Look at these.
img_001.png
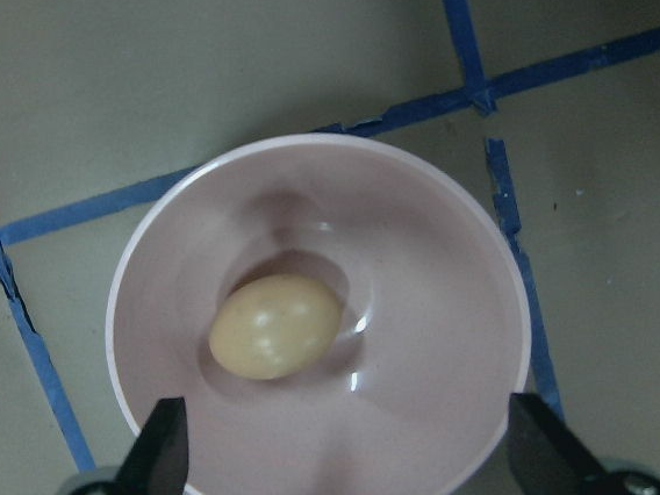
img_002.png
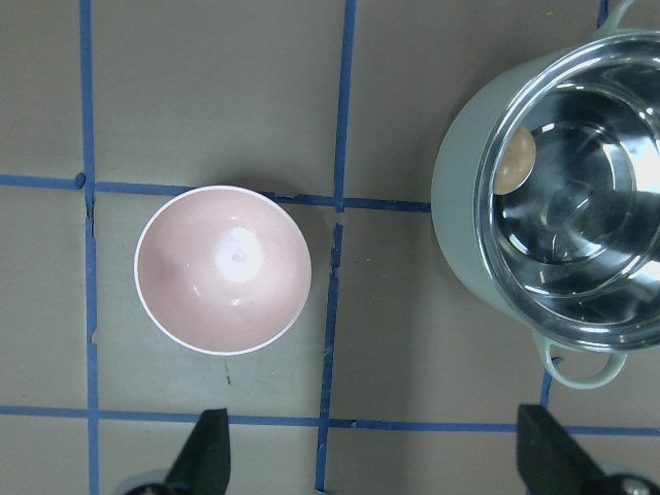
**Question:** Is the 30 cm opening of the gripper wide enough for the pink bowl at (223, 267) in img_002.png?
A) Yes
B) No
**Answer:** A)

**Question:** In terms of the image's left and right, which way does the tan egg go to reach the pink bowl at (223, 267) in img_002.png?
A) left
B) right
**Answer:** A)

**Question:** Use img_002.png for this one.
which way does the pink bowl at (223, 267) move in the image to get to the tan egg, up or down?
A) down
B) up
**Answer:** B)

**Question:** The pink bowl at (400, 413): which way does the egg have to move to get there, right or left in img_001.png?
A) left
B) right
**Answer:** B)

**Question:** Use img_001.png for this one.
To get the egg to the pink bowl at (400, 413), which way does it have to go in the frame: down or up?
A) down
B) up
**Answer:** A)

